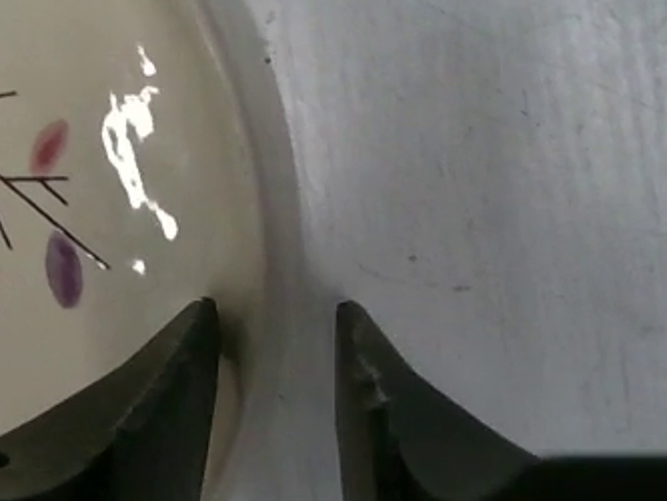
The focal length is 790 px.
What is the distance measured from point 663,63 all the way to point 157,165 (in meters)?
0.093

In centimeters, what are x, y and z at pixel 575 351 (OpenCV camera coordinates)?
(4.5, 1.9, 14.6)

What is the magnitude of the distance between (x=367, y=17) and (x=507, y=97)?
0.094ft

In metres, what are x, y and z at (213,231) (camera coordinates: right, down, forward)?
(-0.023, -0.004, 0.151)

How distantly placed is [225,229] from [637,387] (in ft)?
0.270

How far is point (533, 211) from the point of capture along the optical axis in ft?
0.466

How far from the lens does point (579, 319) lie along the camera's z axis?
0.475 ft

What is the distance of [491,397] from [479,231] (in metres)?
0.032

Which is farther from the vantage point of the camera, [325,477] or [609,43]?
[325,477]

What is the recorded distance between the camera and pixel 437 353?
0.151 meters

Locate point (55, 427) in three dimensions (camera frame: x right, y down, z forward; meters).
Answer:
(-0.031, 0.020, 0.086)

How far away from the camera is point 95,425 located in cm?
8.7

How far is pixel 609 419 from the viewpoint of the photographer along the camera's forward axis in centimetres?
14.8

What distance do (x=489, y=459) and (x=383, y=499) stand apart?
0.037 ft

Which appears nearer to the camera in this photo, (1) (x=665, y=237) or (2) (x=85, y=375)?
(1) (x=665, y=237)

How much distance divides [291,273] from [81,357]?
0.050 m

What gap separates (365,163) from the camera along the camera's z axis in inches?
5.72

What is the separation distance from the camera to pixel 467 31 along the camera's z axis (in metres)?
0.137

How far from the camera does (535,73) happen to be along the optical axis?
137 millimetres

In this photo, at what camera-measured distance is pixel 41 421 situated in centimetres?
8.8

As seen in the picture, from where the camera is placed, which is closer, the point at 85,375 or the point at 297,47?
the point at 297,47
